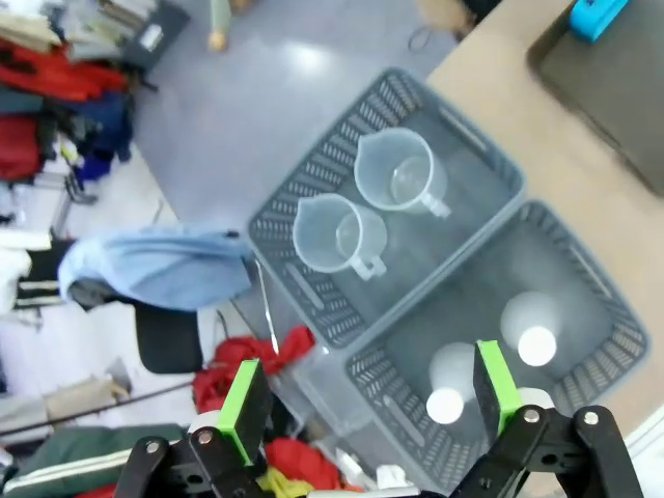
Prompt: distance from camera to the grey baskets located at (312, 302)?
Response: 1.6 ft

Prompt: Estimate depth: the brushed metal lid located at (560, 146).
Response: not in view

